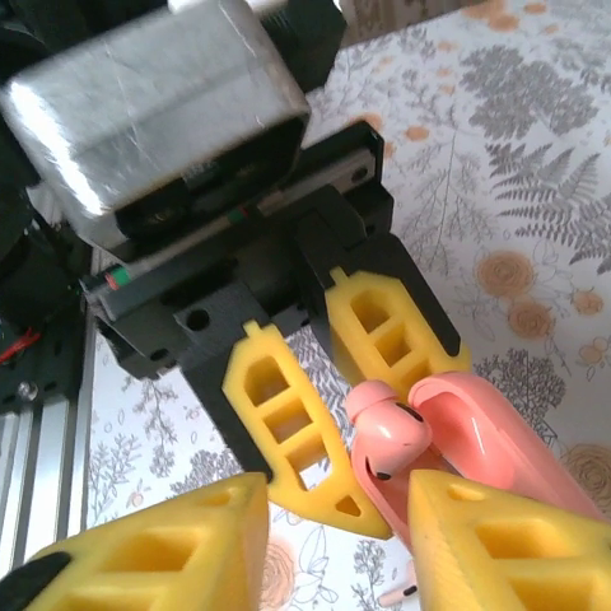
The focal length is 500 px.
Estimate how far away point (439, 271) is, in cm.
36.9
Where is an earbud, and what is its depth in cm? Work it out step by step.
Location: (393, 433)
Edges: (351, 390), (411, 462)
Size in the image = √((411 - 351)² + (462 - 390)²) = 94 px
Real size ≈ 2.0 cm
Depth = focal length · real size / size in the image = 500 · 2.0 / 94 = 10.6 cm
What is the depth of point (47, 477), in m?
0.35
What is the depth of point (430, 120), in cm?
46.5
